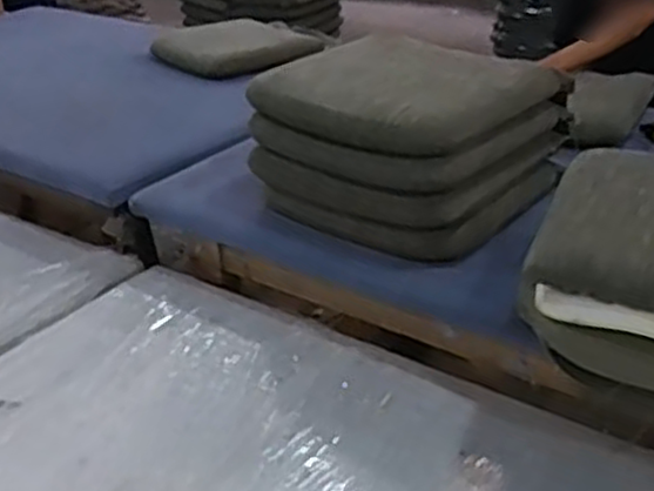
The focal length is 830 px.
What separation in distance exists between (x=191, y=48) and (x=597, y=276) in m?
1.550

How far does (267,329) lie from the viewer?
146.2 centimetres

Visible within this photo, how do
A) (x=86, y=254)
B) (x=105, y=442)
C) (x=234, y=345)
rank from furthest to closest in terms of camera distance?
(x=86, y=254) > (x=234, y=345) > (x=105, y=442)

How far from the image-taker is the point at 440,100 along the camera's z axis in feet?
4.492

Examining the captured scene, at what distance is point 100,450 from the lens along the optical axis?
1.205 metres

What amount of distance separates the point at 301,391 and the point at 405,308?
0.816 feet

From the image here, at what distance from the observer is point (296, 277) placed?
5.255ft

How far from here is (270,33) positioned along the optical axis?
7.403 ft

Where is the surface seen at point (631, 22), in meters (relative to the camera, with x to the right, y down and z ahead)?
(0.712, -0.521, 1.988)

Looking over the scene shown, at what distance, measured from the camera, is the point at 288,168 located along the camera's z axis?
1480mm

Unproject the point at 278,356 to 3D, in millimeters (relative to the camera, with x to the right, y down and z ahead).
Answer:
(-80, 185, 1388)

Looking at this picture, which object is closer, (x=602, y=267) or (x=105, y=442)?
(x=602, y=267)

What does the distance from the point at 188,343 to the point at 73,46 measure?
5.191 feet

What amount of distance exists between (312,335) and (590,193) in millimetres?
531

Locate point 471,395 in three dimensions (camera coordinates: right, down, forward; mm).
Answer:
(222, 231, 1296)

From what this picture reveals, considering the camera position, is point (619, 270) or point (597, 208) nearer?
point (619, 270)

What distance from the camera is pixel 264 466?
116.9cm

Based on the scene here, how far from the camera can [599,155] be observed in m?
1.228

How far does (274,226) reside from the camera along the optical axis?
5.312 feet

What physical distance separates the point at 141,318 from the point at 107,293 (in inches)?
5.20

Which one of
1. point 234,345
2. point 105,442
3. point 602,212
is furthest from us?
point 234,345

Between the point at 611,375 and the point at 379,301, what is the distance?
1.691 feet

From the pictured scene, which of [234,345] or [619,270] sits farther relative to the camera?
[234,345]
